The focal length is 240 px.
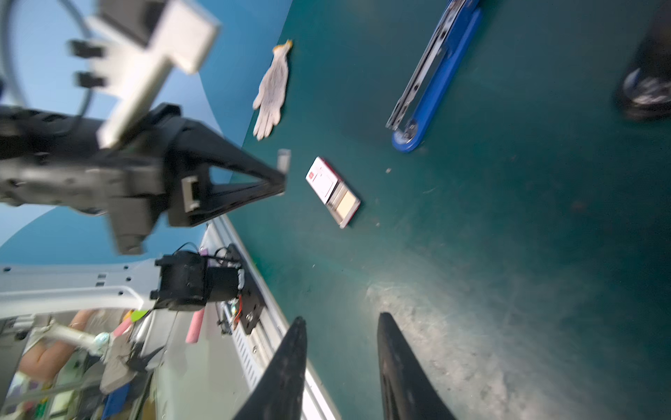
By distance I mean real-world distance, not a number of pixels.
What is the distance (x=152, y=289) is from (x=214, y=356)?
25.2 centimetres

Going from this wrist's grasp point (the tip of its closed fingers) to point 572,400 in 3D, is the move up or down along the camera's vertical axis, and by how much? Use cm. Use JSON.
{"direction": "down", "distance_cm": 7.5}

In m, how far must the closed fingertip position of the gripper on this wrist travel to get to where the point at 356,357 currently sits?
0.21

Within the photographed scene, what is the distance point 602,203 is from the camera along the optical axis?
159 mm

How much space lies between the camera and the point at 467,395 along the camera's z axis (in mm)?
189

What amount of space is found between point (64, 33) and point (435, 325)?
2.516ft

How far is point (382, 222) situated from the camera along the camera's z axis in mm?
281

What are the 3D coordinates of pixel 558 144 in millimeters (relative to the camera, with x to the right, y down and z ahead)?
(171, -34, 182)

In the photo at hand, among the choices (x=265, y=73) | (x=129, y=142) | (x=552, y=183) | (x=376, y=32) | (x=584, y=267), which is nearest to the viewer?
(x=129, y=142)

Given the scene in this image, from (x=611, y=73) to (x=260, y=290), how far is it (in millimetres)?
498

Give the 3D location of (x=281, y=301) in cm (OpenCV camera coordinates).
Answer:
(-9.3, 16.8, 38.7)

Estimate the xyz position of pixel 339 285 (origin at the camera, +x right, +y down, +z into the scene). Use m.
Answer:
(0.002, 0.114, 0.307)

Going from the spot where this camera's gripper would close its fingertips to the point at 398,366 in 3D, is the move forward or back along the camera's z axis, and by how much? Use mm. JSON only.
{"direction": "back", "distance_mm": 27}

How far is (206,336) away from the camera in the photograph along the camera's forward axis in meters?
0.56

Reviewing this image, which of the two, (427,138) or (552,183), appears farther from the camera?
(427,138)

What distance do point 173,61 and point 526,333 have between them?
11.10 inches

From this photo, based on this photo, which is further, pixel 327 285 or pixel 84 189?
pixel 327 285

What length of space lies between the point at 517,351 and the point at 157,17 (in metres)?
0.30

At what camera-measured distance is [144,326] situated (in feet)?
2.32

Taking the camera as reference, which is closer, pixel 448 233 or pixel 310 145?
pixel 448 233

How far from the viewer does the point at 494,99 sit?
0.22 m

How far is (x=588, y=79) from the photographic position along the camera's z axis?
17.7 cm

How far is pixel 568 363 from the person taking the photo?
15.6 centimetres

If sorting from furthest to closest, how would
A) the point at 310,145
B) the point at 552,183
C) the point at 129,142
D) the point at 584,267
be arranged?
the point at 310,145, the point at 552,183, the point at 584,267, the point at 129,142

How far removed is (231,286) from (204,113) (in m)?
0.43

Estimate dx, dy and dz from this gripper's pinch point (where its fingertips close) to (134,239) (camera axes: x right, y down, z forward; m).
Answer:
(-0.119, -0.024, 0.045)

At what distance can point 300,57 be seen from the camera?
0.52 meters
